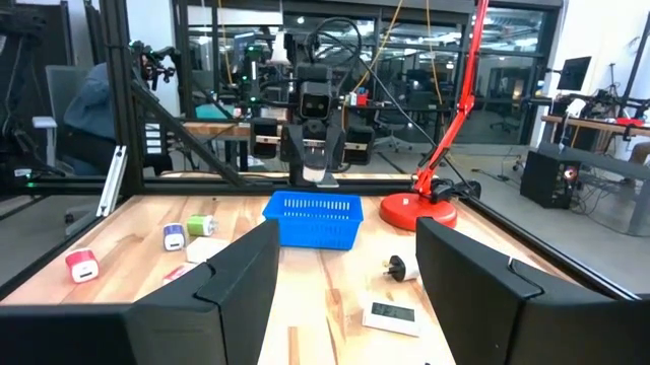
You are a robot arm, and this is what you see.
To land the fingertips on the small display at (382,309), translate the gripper 56 millimeters right, 212 millimeters down and 200 millimeters forward.
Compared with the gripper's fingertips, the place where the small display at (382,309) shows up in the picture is lower.
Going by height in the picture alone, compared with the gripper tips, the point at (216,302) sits lower.
